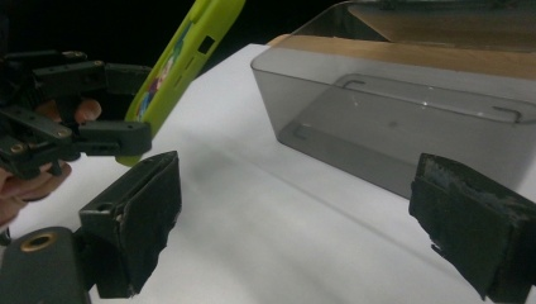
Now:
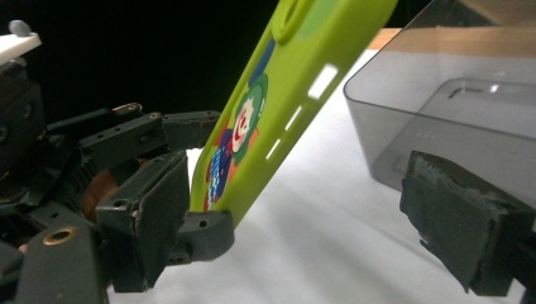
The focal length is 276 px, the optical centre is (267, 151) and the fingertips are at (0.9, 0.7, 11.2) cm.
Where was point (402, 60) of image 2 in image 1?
[302, 56]
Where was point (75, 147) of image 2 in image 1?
[29, 74]
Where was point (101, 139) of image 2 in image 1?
[52, 72]
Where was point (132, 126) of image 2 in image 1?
[78, 67]
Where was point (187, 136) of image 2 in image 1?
[125, 82]
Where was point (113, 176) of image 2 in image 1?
[57, 107]
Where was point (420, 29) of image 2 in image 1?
[316, 37]
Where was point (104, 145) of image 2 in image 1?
[54, 77]
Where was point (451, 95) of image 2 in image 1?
[345, 85]
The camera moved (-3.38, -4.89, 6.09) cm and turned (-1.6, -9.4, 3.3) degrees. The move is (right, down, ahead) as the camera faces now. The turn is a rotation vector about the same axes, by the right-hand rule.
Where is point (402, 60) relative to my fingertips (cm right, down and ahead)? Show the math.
In image 1: (302, 56)
Lens distortion: small
Without the rotation = (302, 56) rotated by (1.6, 9.4, -3.3) degrees = (344, 41)
Parallax in x = 344 - 402 = -58 px
Pixels from centre = 344 - 267 = 77 px
Depth = (focal length · move right - pixels from centre · move ahead) / parallax = (276 · (-3.38) - 77 · 6.09) / (-58) = (-932.88 - 468.93) / (-58) = -1401.81 / (-58) = 24.2 cm
Right of the camera ≈ 11.9 cm
Down from the camera ≈ -8.1 cm
Offset = (right, down, depth) - fingertips = (11.9, -8.1, 24.2) - (0.9, 0.7, 11.2) = (11.0, -8.8, 13.0) cm
Is that point where the fingertips would close? no
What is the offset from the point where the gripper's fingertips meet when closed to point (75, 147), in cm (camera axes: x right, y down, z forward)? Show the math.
In image 1: (29, 74)
Lens distortion: small
Without the rotation = (29, 74) rotated by (1.6, 9.4, -3.3) degrees = (94, 86)
Parallax in y = 86 - 147 = -61 px
Pixels from centre = 86 - 151 = -65 px
Depth = (focal length · move down - pixels from centre · move ahead) / parallax = (276 · (-4.89) - (-65) · 6.09) / (-61) = (-1349.64 - (-395.85)) / (-61) = -953.79 / (-61) = 15.6 cm
Right of the camera ≈ -11.0 cm
Down from the camera ≈ -0.2 cm
Offset = (right, down, depth) - fingertips = (-11.0, -0.2, 15.6) - (0.9, 0.7, 11.2) = (-11.9, -0.9, 4.4) cm
Is that point where the fingertips would close? no
